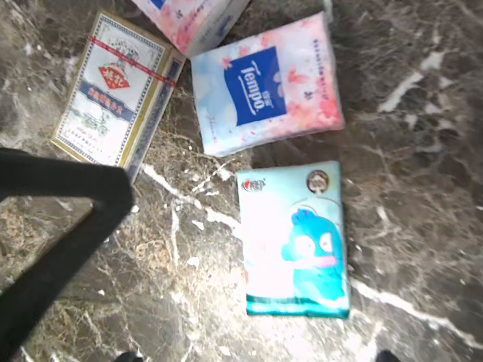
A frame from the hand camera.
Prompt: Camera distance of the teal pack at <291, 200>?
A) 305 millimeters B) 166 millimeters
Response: B

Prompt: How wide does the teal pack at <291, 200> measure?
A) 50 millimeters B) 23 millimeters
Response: A

